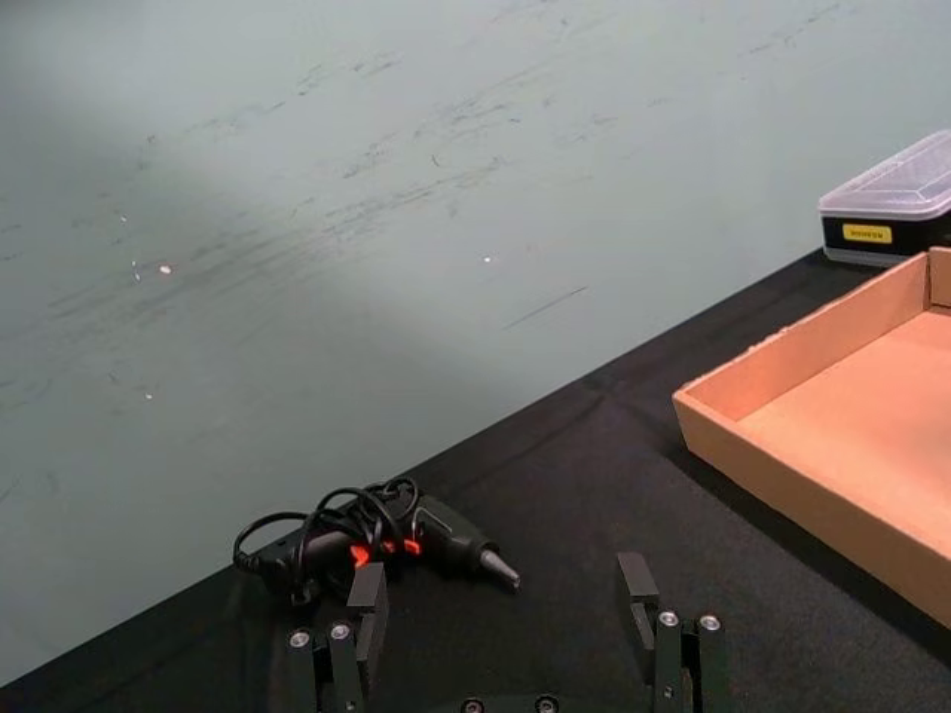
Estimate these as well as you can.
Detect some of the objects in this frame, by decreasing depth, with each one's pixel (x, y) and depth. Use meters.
1. clear lid plastic box: [913, 184], 0.436 m
2. cardboard box: [838, 421], 0.326 m

